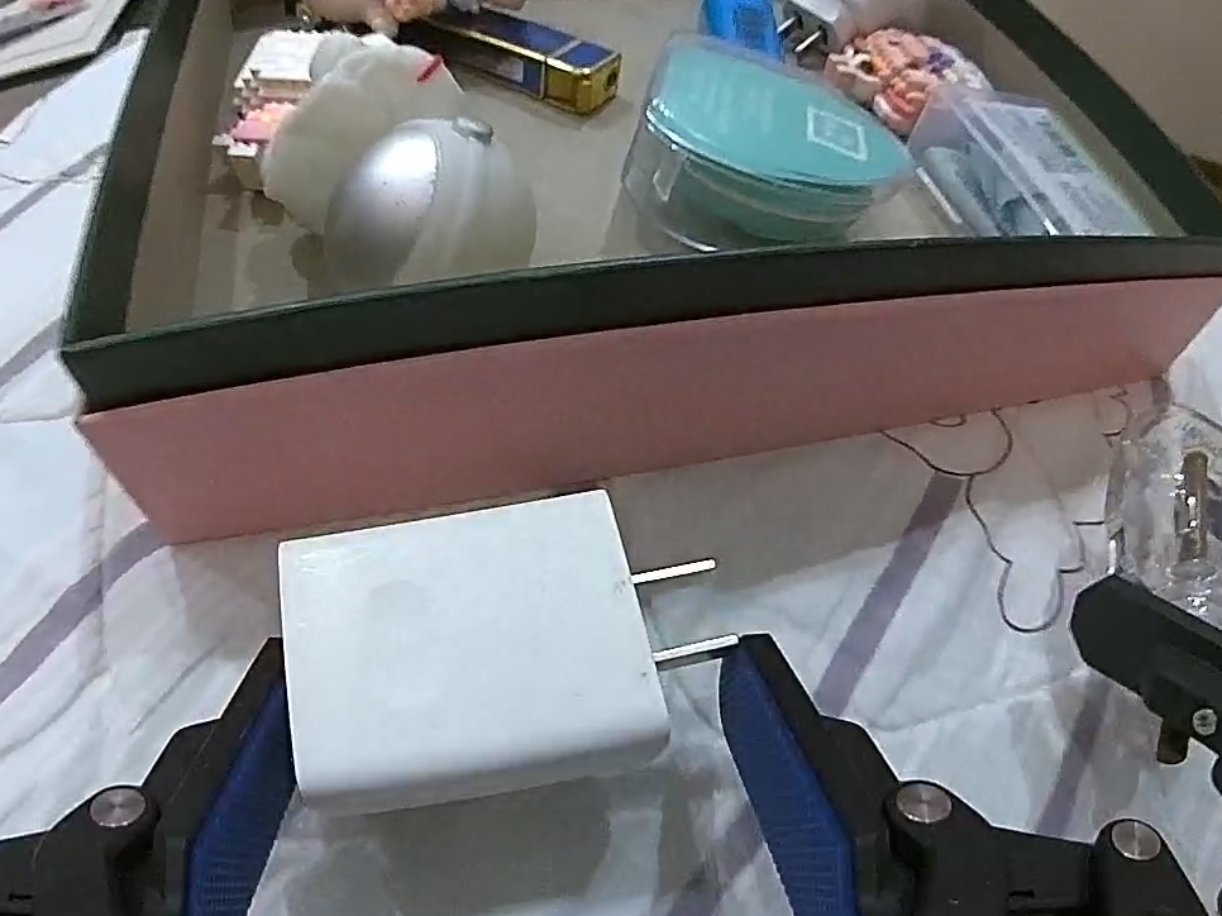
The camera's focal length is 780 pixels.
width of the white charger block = 4.8 cm
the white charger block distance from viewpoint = 10.0 cm
